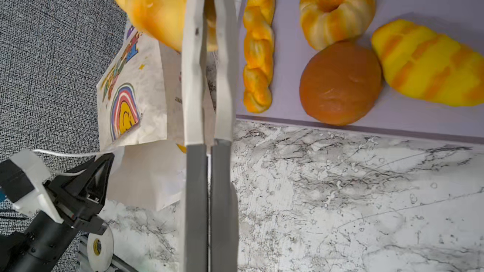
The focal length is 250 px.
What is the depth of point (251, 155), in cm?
40.9
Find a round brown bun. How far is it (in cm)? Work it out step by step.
Location: (341, 78)
Endpoints: (304, 70), (377, 97)
Size in pixels = sqrt((377 - 304)**2 + (97 - 70)**2) = 78 px
Real size ~ 8.9 cm
Depth = focal length * real size / size in pixels = 250 * 8.9 / 78 = 28.5 cm
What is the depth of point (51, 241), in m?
0.327
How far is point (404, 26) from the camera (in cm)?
27.0
